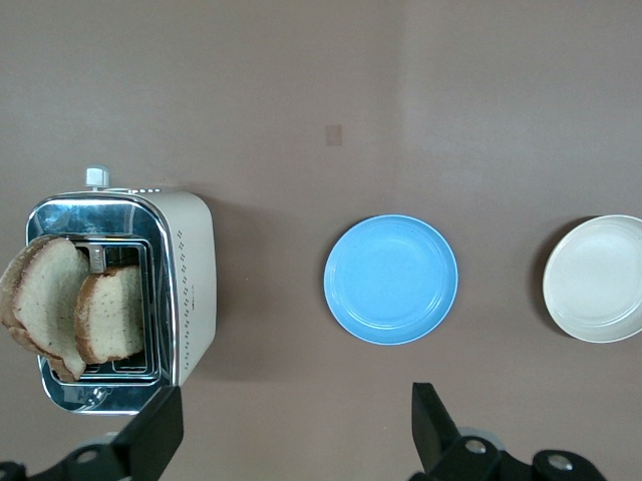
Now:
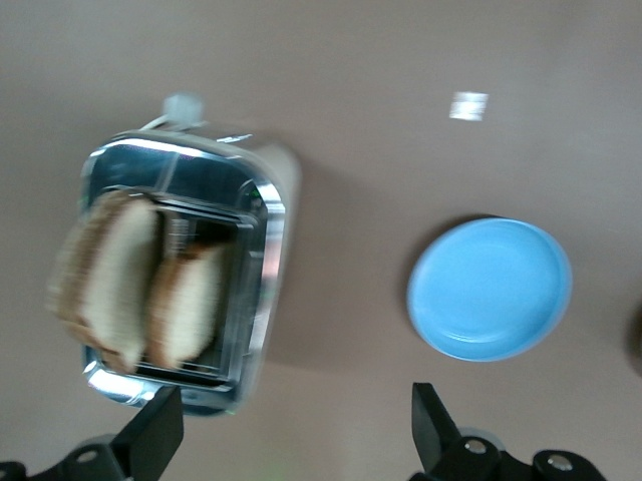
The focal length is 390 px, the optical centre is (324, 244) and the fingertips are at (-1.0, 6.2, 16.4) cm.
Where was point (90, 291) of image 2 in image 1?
[23, 301]
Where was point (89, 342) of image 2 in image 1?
[31, 344]
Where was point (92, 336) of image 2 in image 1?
[31, 338]
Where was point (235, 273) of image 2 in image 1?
[146, 286]
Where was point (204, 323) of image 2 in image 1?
[126, 328]
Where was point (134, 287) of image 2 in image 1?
[68, 305]
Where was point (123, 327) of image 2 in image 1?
[61, 336]
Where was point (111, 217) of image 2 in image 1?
[37, 250]
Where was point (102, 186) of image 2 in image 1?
[37, 236]
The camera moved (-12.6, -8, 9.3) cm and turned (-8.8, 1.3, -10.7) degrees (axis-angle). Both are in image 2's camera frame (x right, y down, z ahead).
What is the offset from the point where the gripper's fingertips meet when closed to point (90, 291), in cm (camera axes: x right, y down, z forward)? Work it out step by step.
Same point in image 1: (23, 301)
Lens distortion: small
With the camera's turn undone = (23, 301) rotated by (8.8, -1.3, 10.7) degrees = (9, 183)
Disparity in y = 183 - 291 = -108 px
Pixels from centre = 183 - 244 = -61 px
Depth = (focal length * move down - pixels from centre * move ahead) / disparity = (390 * (-8) - (-61) * 9.3) / (-108) = (-3120 - (-567.3)) / (-108) = -2552.7 / (-108) = 23.6 cm
Right of the camera = (x - centre x) * depth / focal length = (90 - 324) * 23.6 / 390 = -14.2 cm
Down from the camera = (y - centre y) * depth / focal length = (291 - 244) * 23.6 / 390 = 2.8 cm
From the fingertips = (right, down, depth) - fingertips = (-14.2, 2.8, 23.6) - (-1.0, 6.2, 16.4) = (-13.2, -3.4, 7.2) cm
Between the fingers? no
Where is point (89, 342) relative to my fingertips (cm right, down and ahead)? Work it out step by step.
Same point in image 1: (31, 344)
Lens distortion: small
With the camera's turn undone = (31, 344) rotated by (8.8, -1.3, 10.7) degrees = (14, 227)
Disparity in y = 227 - 342 = -115 px
Pixels from centre = 227 - 244 = -17 px
Depth = (focal length * move down - pixels from centre * move ahead) / disparity = (390 * (-8) - (-17) * 9.3) / (-115) = (-3120 - (-158.1)) / (-115) = -2961.9 / (-115) = 25.8 cm
Right of the camera = (x - centre x) * depth / focal length = (89 - 324) * 25.8 / 390 = -15.5 cm
Down from the camera = (y - centre y) * depth / focal length = (342 - 244) * 25.8 / 390 = 6.5 cm
From the fingertips = (right, down, depth) - fingertips = (-15.5, 6.5, 25.8) - (-1.0, 6.2, 16.4) = (-14.5, 0.3, 9.4) cm
Between the fingers? no
